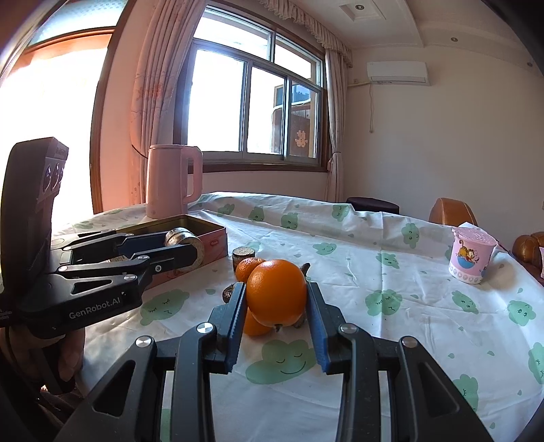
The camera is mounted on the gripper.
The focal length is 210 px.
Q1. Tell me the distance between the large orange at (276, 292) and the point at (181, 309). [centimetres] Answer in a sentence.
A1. I get 15.5 centimeters.

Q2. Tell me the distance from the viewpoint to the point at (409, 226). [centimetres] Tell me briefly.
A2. Looks like 40.1 centimeters.

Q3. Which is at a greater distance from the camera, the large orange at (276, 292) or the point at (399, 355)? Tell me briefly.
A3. The large orange at (276, 292), I'd say.

